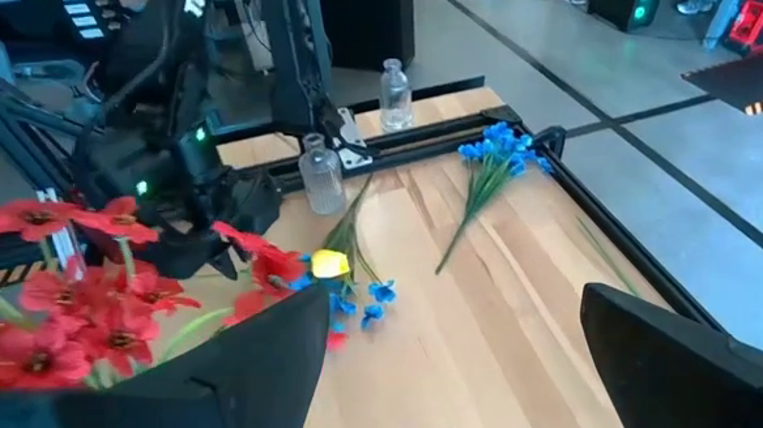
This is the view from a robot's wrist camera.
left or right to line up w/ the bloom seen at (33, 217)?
Left.
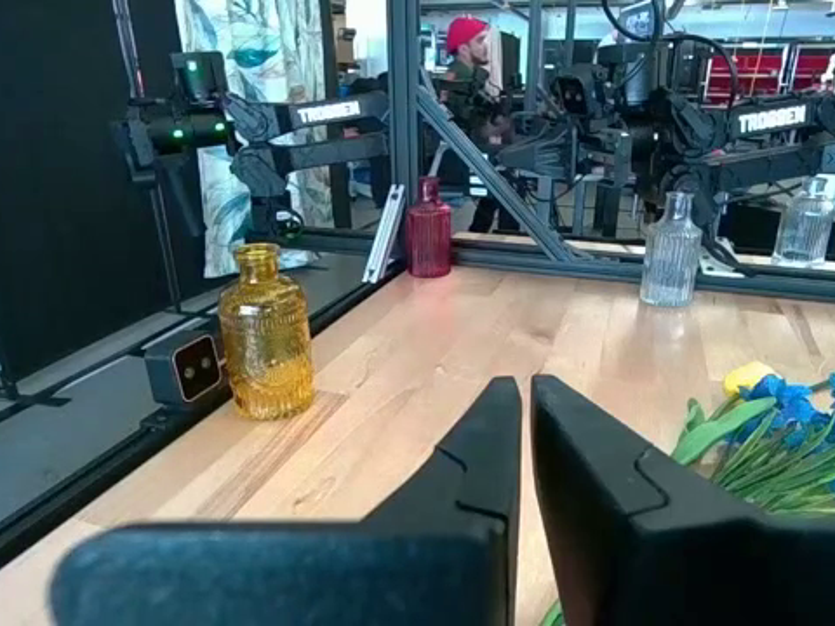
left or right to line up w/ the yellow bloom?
Right.
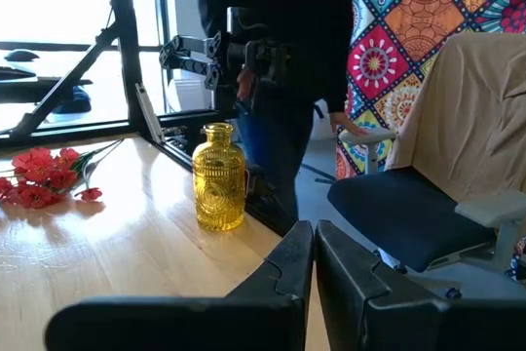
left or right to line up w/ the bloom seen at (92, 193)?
Left.
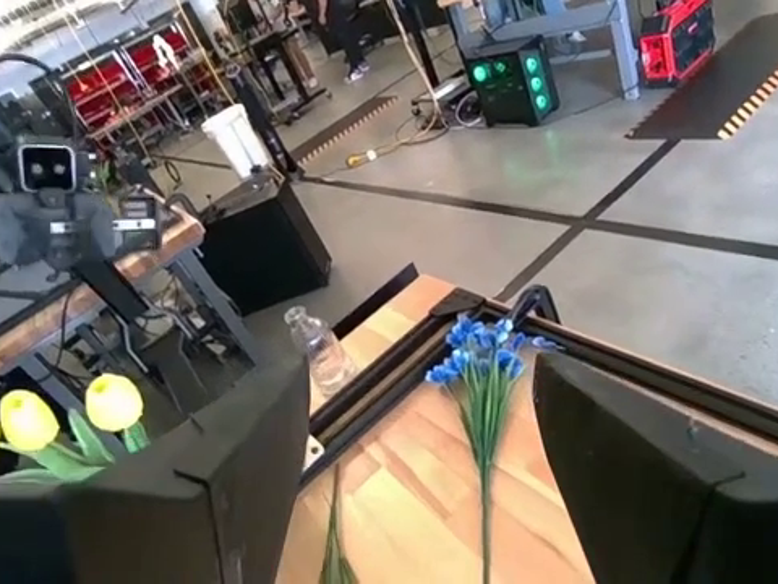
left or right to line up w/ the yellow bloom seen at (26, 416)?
Left.
